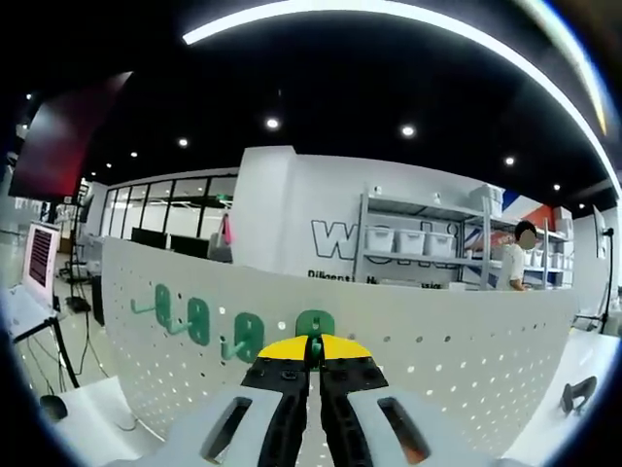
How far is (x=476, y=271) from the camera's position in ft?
7.140

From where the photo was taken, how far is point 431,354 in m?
0.121

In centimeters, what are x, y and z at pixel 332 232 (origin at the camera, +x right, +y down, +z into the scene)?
(23.2, -11.2, 258.3)

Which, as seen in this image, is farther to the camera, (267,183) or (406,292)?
(267,183)

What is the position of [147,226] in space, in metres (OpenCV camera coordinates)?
(-3.875, -0.342, 3.594)

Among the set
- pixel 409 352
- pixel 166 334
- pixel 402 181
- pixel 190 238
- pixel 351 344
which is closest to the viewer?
pixel 351 344

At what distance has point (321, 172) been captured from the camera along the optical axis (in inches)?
106.26

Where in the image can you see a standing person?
[511,263]

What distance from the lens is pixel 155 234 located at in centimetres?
211.9

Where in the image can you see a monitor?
(39, 269)

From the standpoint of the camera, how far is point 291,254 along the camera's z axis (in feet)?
8.603

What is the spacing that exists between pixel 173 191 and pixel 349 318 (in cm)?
474.3

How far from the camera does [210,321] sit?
14.9 centimetres

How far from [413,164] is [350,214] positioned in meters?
1.212

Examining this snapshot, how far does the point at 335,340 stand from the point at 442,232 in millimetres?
2866

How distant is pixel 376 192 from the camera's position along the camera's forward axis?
1.969m

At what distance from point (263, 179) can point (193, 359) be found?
102.18 inches

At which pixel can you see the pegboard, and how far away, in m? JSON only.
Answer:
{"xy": [447, 340], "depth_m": 0.121}

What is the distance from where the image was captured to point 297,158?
277.5 cm

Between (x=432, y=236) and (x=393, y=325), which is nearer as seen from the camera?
(x=393, y=325)
